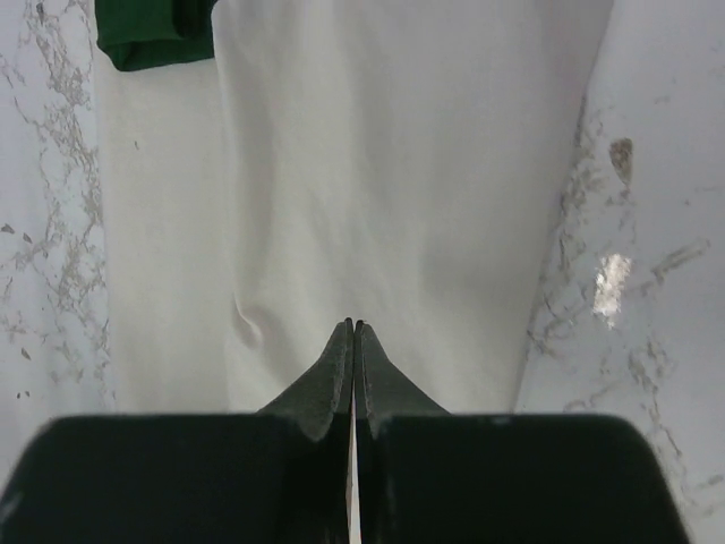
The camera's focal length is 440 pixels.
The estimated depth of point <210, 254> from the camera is 0.229 metres.
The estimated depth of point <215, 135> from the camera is 0.212 metres.
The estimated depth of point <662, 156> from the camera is 0.146 metres.
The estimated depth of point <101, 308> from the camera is 0.274 metres.
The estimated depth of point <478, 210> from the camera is 0.172 metres.
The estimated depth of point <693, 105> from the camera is 0.140 metres.
